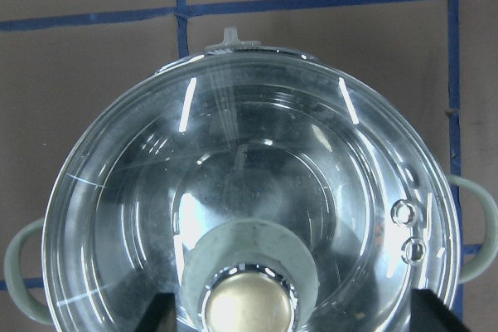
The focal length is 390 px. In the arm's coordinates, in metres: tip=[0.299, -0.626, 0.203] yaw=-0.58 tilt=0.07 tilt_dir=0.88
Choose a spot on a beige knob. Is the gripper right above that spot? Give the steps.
Beige knob: pixel (248, 314)
Spot straight below the gripper: (289, 292)
Error right in the picture ≈ -0.018 m
Error up in the picture ≈ -0.008 m
Picture right, in the arm's axes = (cos(yaw), sin(yaw)) = (cos(-0.58), sin(-0.58)) = (0.836, -0.548)
Picture up, in the arm's axes = (-sin(yaw), cos(yaw)) = (0.548, 0.836)
Move = error right × picture right + error up × picture up = -0.018 × (0.836, -0.548) + (-0.008) × (0.548, 0.836) = (-0.019, 0.003) m
New position = tip + move = (0.299, -0.626) + (-0.019, 0.003) = (0.280, -0.623) m
Distance to move = √((-0.019)² + 0.003²) = 0.019 m
Lined up (within 0.02 m)? 0.019 < 0.02, so yes
